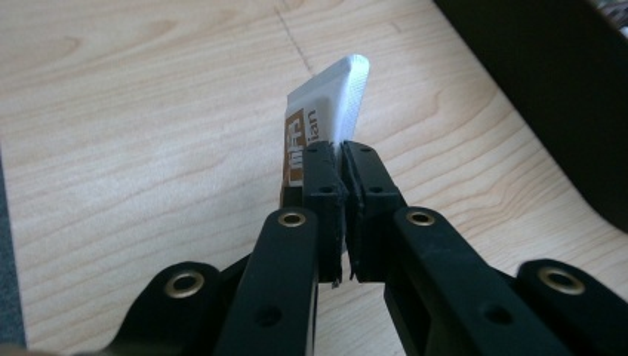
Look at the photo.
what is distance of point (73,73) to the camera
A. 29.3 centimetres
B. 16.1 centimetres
B

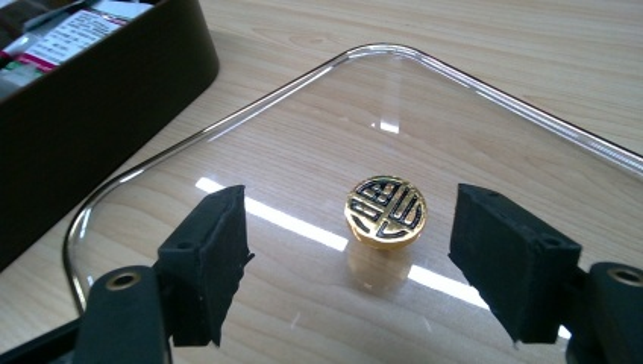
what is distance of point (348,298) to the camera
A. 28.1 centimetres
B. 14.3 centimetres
B

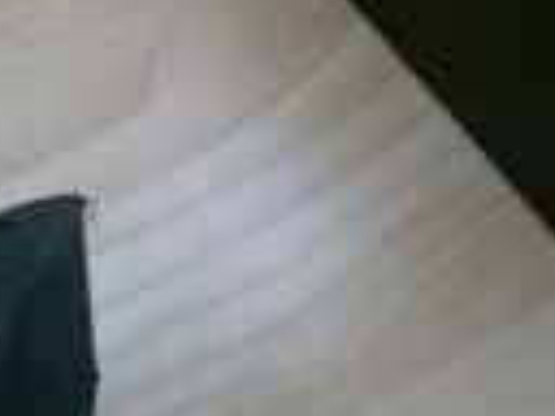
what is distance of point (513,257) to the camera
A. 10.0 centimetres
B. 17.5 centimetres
B

